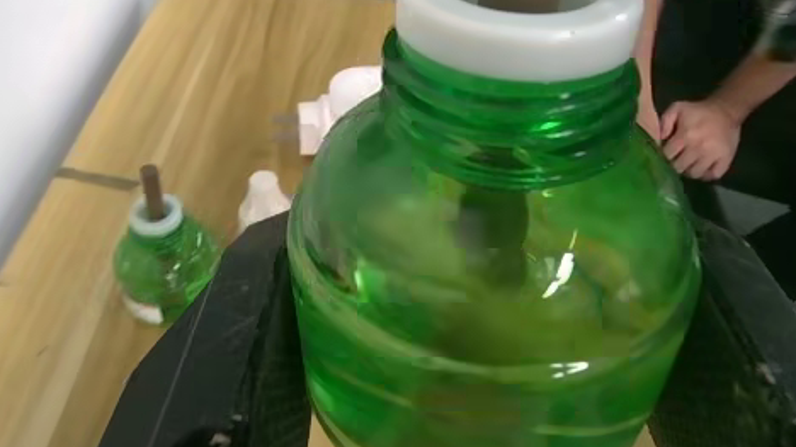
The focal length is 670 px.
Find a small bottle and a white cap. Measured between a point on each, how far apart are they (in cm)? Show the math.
Small bottle: at (167, 255), depth: about 27.9 cm
White cap: at (584, 39), depth: about 5.6 cm
Gap in the image plane: about 12.6 cm
Depth gap = 27.9 - 5.6 = 22.3 cm
Distance = sqrt(gap in the image plane^2 + depth gap^2) = sqrt(12.6^2 + 22.3^2) = 25.6 cm
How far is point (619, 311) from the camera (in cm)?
6.3
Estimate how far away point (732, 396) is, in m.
0.06
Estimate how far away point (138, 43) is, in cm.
47.6
